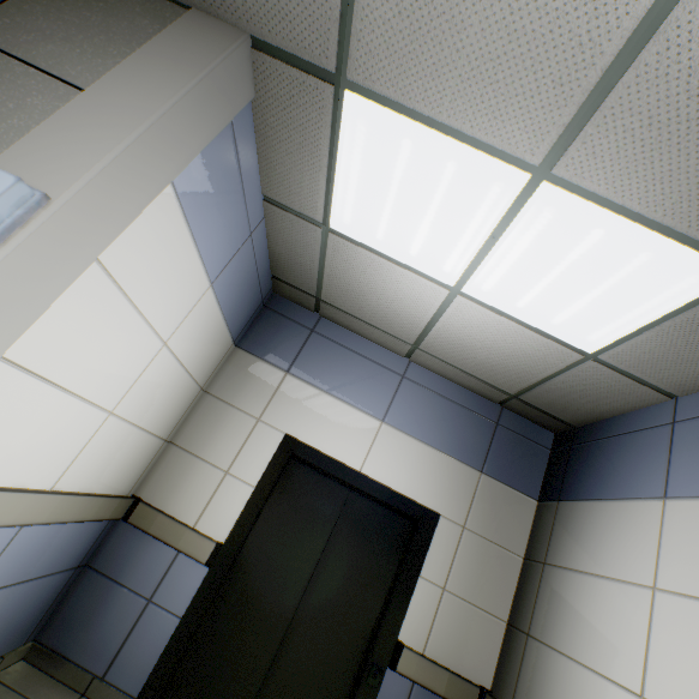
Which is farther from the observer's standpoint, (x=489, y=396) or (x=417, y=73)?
(x=489, y=396)

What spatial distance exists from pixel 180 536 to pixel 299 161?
9.24ft

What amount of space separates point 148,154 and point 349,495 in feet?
9.41

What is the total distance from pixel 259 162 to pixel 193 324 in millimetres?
1152

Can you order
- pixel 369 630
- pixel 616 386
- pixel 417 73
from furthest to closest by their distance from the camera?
pixel 369 630
pixel 616 386
pixel 417 73

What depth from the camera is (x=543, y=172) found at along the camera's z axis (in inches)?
66.6

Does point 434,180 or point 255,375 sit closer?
point 434,180

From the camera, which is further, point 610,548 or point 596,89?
point 610,548

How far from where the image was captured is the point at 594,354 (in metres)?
2.53

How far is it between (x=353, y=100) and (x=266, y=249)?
1640mm

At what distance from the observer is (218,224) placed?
7.72 feet

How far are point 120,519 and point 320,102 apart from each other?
10.5 ft

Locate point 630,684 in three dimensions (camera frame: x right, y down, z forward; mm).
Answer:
(1416, 1688, 1928)

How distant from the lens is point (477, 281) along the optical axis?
2432 mm

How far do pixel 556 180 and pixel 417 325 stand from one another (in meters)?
1.63

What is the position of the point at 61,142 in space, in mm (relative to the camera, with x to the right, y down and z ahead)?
(-1043, -752, 1398)

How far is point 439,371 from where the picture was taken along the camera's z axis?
3.70m

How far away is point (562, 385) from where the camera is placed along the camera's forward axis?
297 cm

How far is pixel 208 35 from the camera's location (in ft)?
5.64

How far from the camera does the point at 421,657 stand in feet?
9.34

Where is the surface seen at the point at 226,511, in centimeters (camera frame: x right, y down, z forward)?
(-99, 130, 310)

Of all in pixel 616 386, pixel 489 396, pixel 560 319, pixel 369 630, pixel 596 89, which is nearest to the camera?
pixel 596 89

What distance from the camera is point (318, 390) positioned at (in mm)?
3573
